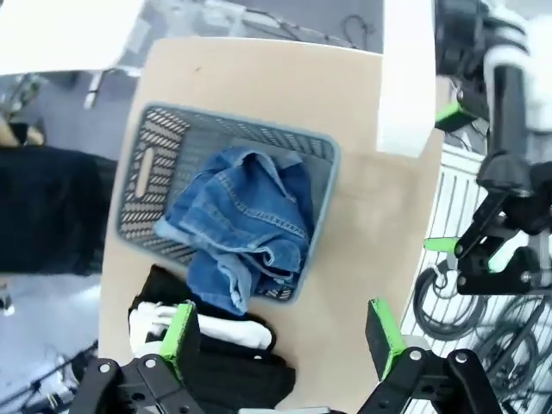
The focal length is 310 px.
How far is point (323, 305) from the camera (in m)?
0.49
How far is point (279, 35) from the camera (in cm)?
142.7
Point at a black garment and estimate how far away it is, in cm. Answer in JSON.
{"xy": [54, 202], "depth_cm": 56.6}
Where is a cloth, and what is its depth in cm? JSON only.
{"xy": [244, 211], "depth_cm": 42.8}
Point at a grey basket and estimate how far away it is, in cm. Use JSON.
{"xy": [177, 138], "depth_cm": 53.4}
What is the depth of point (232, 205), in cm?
41.9
